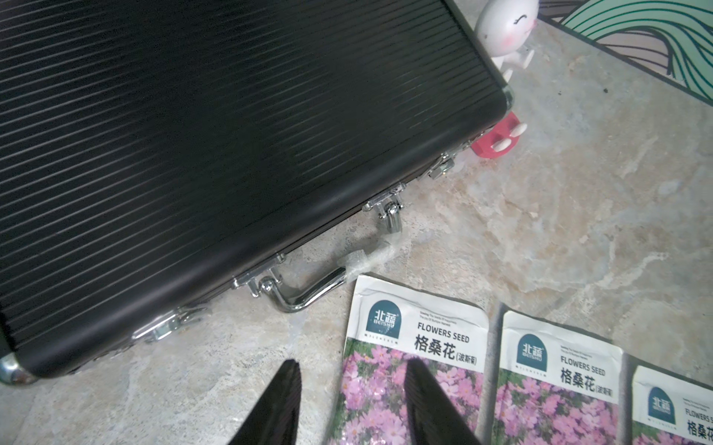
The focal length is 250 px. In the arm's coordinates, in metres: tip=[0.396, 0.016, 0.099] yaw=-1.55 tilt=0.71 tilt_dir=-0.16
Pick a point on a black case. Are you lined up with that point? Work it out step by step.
Black case: pixel (193, 135)
Spot straight below the gripper: (333, 328)
Gap right in the image ≈ -0.082 m
Gap up in the image ≈ 0.103 m
Image right, in the arm's axes = (cos(yaw), sin(yaw)) = (cos(-1.55), sin(-1.55)) = (0.021, -1.000)
Image up, in the arm's axes = (-sin(yaw), cos(yaw)) = (1.000, 0.021)
Move = gap right * image right + gap up * image up = -0.082 * (0.021, -1.000) + 0.103 * (1.000, 0.021) = (0.101, 0.084) m
New position = tip + move = (0.396, 0.016) + (0.101, 0.084) = (0.497, 0.100) m
Distance to move = sqrt(0.101^2 + 0.084^2) = 0.131 m
Lined up (within 0.02 m)? 0.131 >= 0.02, so no
